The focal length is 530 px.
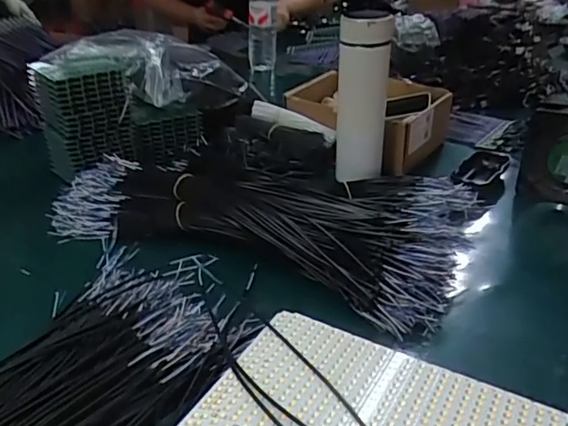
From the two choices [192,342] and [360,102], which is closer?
[192,342]

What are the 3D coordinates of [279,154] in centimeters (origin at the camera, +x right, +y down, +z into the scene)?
(-0.7, -8.6, 77.5)

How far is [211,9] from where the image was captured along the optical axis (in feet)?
6.630

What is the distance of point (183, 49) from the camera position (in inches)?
31.60

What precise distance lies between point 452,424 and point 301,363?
0.111 m

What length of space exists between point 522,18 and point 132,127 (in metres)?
0.794

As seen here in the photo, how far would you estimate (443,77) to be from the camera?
3.462 ft

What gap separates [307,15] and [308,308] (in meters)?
2.044

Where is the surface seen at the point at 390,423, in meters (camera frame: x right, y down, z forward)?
(0.070, 0.139, 0.345)

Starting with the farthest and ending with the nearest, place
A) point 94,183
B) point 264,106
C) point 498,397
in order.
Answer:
point 264,106
point 94,183
point 498,397

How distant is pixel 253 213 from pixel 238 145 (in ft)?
0.865

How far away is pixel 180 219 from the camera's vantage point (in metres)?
0.610

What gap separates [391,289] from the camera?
0.488m

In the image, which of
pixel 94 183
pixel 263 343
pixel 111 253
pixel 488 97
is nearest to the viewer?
pixel 263 343

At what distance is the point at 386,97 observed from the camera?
2.862 ft

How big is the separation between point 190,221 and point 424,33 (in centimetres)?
80.2

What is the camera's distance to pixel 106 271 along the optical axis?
0.548 metres

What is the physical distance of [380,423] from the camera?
0.346 m

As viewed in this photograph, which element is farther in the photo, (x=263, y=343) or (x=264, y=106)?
(x=264, y=106)

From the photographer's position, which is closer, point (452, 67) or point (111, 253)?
point (111, 253)

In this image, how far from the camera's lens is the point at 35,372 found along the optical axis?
14.92 inches

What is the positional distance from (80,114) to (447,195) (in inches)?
19.33

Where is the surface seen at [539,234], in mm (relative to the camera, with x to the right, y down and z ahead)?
(329, 28, 678)
